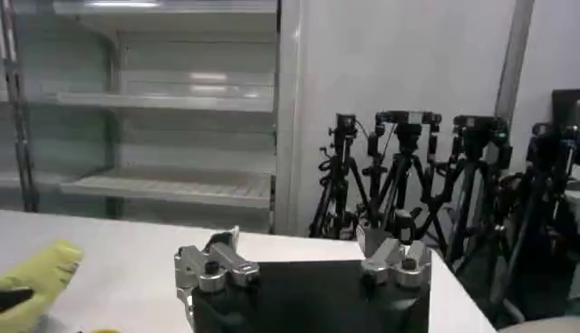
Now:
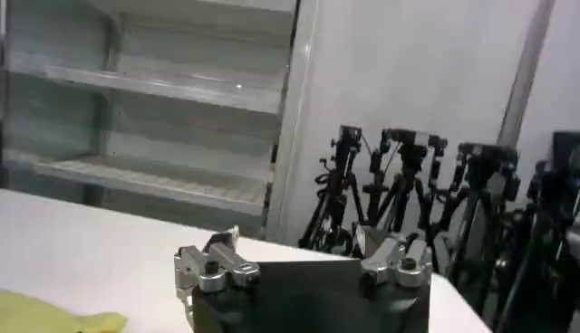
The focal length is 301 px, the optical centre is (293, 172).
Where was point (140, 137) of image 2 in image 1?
[150, 146]
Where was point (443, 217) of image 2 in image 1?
[445, 189]
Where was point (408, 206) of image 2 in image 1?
[409, 183]
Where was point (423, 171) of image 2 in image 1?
[420, 148]
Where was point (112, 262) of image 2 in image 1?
[141, 266]
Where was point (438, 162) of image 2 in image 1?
[434, 137]
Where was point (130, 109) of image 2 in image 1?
[137, 122]
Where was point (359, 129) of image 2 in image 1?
[353, 117]
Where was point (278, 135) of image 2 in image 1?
[276, 131]
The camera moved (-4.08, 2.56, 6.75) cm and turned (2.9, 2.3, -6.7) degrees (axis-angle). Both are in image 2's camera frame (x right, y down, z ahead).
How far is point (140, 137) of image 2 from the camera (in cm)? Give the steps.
Same point in image 1: (150, 146)
Lens distortion: small
Corrected for the turn = (150, 146) rotated by (-2.9, -2.3, 6.7) degrees = (139, 143)
Parallax in y = 143 - 137 = 6 px, too small to triangulate
Depth by eye: about 144.1 cm
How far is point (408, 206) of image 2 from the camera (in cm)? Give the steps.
Same point in image 1: (409, 183)
Lens distortion: small
Corrected for the turn = (409, 183) rotated by (-2.9, -2.3, 6.7) degrees = (393, 211)
Parallax in x = 393 - 408 = -15 px
Pixels from centre = 393 - 293 = 100 px
Depth = (focal length * move right - pixels from centre * move ahead) / parallax = (301 * (-4.08) - 100 * 6.75) / (-15) = (-1228.08 - 675) / (-15) = -1903.08 / (-15) = 126.9 cm
